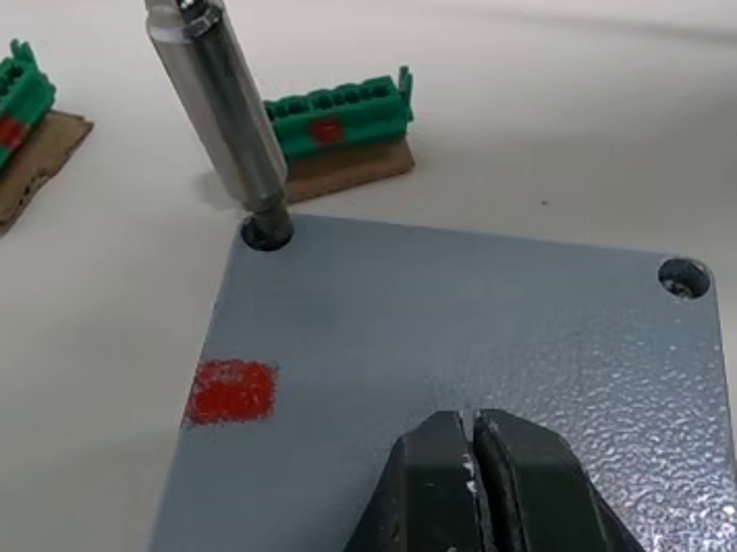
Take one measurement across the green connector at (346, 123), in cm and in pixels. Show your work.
Actual span ≈ 1.4 cm
Endpoints: (337, 88), (352, 144)
Span in pixels = √((352 − 337)² + (144 − 88)²) = 58 px
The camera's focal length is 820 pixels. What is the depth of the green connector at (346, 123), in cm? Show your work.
Distance = focal length × actual span ÷ span in pixels = 820 × 1.4 ÷ 58 = 19.8 cm
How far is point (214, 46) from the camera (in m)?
0.090
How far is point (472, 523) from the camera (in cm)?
7.1
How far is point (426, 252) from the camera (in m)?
0.117
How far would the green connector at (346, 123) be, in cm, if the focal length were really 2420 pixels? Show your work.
Distance = focal length × actual span ÷ span in pixels = 2420 × 1.4 ÷ 58 = 58.4 cm
